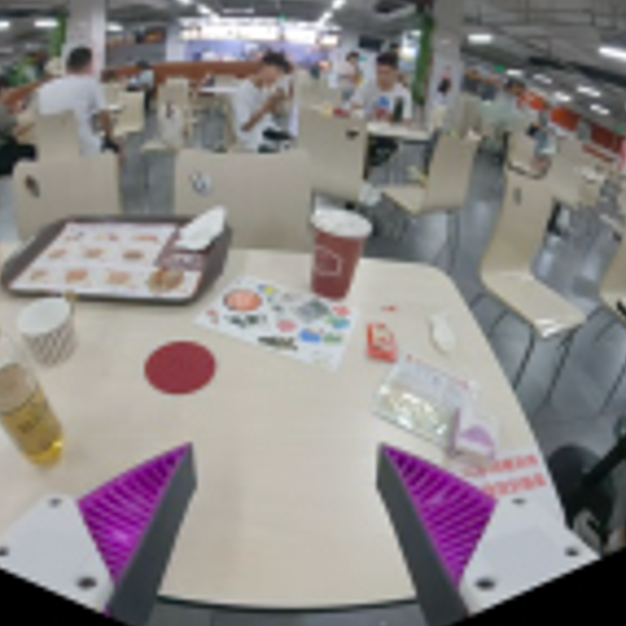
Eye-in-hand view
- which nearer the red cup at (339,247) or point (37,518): point (37,518)
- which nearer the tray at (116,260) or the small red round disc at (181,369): the small red round disc
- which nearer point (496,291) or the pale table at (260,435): the pale table at (260,435)
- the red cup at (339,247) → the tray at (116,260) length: 39.7 centimeters
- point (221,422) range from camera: 39.9 centimeters
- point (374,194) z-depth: 194.0 centimeters
